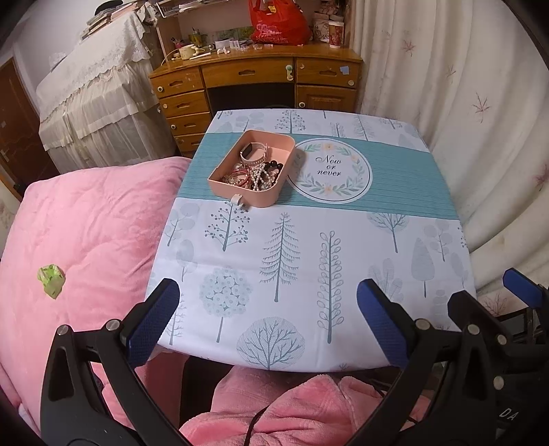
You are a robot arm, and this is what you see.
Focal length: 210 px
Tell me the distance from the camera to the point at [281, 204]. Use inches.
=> 16.1
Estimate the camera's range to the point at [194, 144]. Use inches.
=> 53.8
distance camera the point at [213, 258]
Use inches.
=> 14.1
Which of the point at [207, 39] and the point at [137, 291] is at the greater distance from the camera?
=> point at [207, 39]
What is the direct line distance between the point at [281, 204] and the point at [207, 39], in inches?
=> 59.7
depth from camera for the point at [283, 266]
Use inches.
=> 13.5
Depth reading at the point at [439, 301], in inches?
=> 10.7
